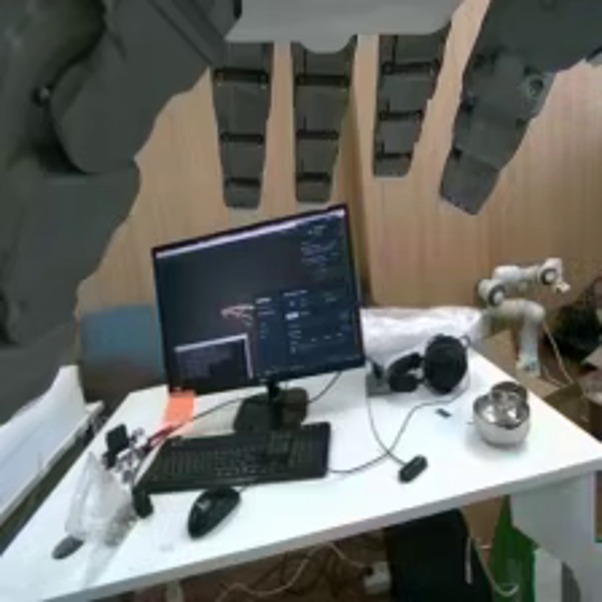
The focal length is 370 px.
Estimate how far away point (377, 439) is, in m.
0.839
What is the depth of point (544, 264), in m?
2.492
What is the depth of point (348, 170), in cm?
251.7
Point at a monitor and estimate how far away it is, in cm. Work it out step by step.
Pixel: (270, 305)
Opposite edges: (162, 335), (359, 309)
Apparent span = sqrt((359 - 162)^2 + (335 - 309)^2) = 199 px
Real span ≈ 53.9 cm
Depth = focal length * real span / apparent span = 370 * 53.9 / 199 = 100.2 cm
